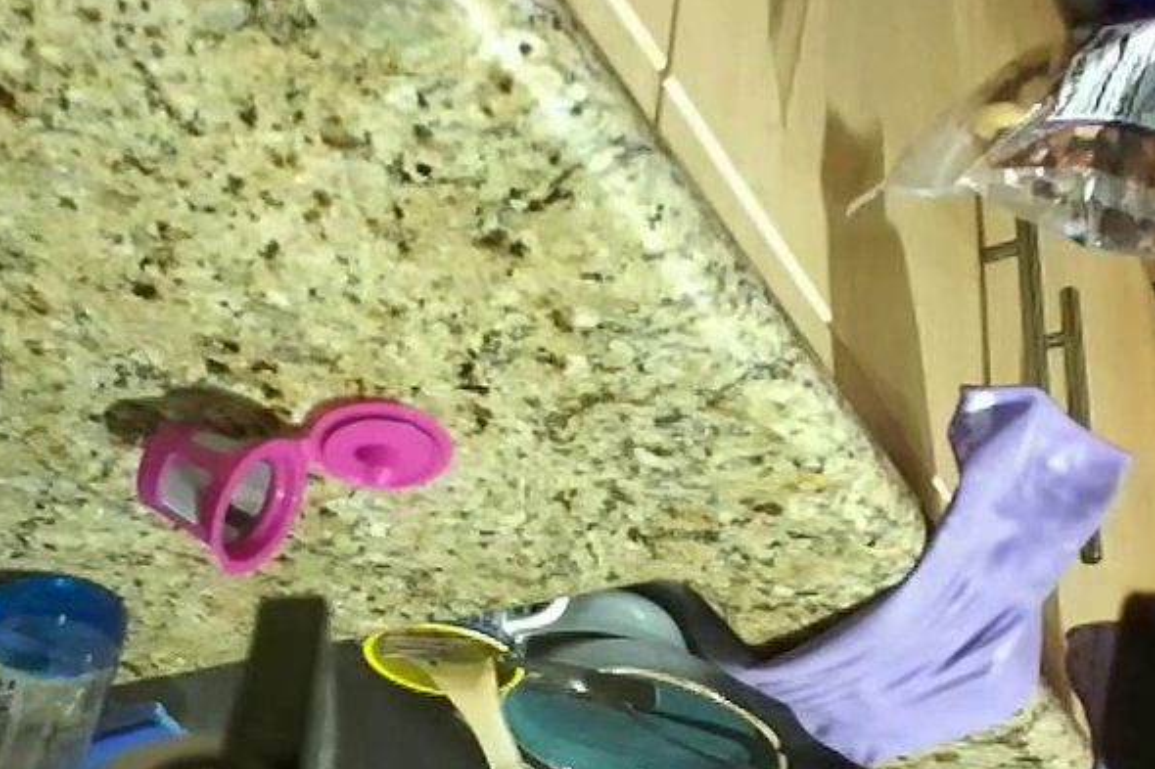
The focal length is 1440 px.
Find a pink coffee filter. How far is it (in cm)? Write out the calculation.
Pixel: (212, 488)
Opposite edges: (150, 508), (448, 463)
Apparent size = sqrt((448 - 150)**2 + (508 - 463)**2) = 301 px
Actual size ~ 10.9 cm
Distance from the camera = focal length * actual size / apparent size = 1440 * 10.9 / 301 = 52.1 cm
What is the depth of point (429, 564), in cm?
60.1
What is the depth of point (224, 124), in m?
0.406
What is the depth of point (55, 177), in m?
0.435
